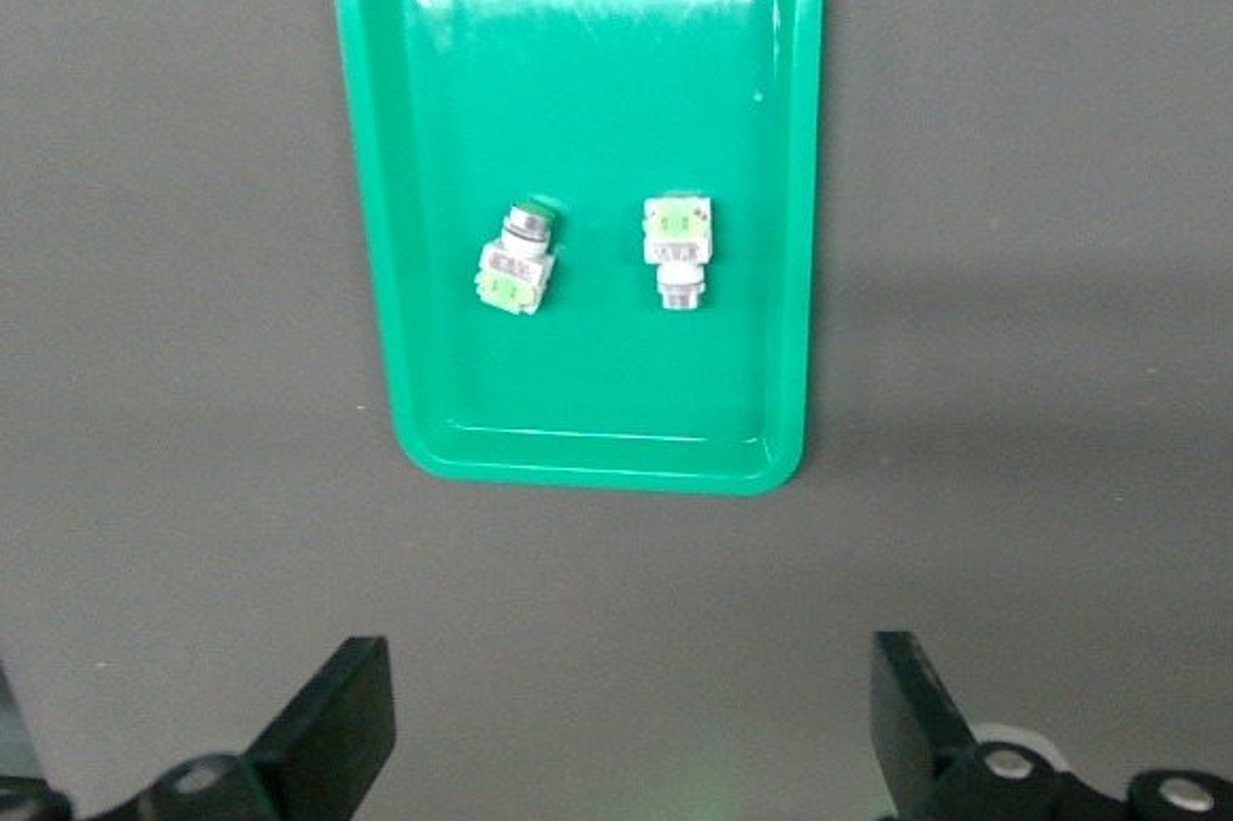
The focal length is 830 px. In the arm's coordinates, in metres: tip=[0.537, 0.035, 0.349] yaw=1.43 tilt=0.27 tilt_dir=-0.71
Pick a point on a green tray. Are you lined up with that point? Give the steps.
Green tray: pixel (587, 60)
Spot straight below the gripper: (755, 296)
Error right in the picture ≈ -0.096 m
Error up in the picture ≈ 0.137 m
Picture right, in the arm's axes = (cos(yaw), sin(yaw)) = (cos(1.43), sin(1.43)) = (0.140, 0.990)
Picture up, in the arm's axes = (-sin(yaw), cos(yaw)) = (-0.990, 0.140)
Move = error right × picture right + error up × picture up = -0.096 × (0.140, 0.990) + 0.137 × (-0.990, 0.140) = (-0.149, -0.076) m
New position = tip + move = (0.537, 0.035) + (-0.149, -0.076) = (0.388, -0.041) m
Length of the move = √((-0.149)² + (-0.076)²) = 0.167 m
Lined up (within 0.02 m)? 0.167 ≥ 0.02, so no
